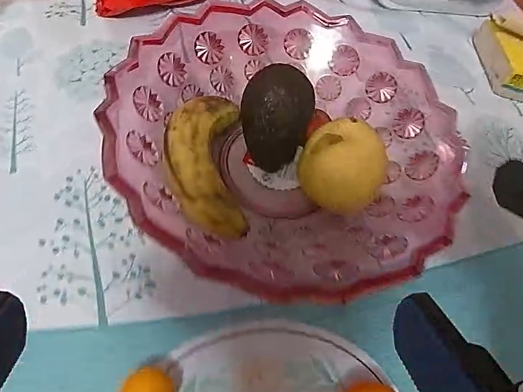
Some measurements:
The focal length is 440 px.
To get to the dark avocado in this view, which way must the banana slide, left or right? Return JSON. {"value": "right"}
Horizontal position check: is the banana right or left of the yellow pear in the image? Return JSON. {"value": "left"}
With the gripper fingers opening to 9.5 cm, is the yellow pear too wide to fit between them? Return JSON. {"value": false}
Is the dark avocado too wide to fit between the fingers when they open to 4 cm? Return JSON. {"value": true}
